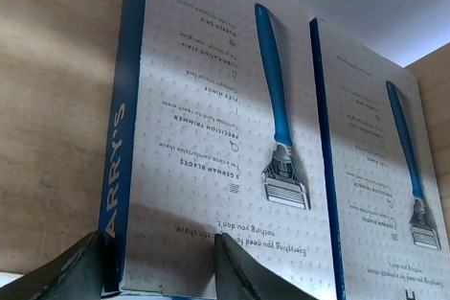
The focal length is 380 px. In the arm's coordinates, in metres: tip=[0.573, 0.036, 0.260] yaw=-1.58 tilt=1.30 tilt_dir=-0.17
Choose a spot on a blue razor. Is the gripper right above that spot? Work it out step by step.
Blue razor: at (285, 189)
Spot straight below the gripper: (161, 239)
Gap right in the picture ≈ 0.062 m
Gap up in the picture ≈ 0.032 m
Picture right, in the arm's axes = (cos(yaw), sin(yaw)) = (cos(-1.58), sin(-1.58)) = (-0.009, -1.000)
Picture up, in the arm's axes = (-sin(yaw), cos(yaw)) = (1.000, -0.009)
Move = gap right × picture right + gap up × picture up = 0.062 × (-0.009, -1.000) + 0.032 × (1.000, -0.009) = (0.031, -0.062) m
New position = tip + move = (0.573, 0.036) + (0.031, -0.062) = (0.604, -0.026) m
Length of the move = √(0.031² + (-0.062)²) = 0.069 m
Lined up (within 0.02 m)? 0.069 ≥ 0.02, so no
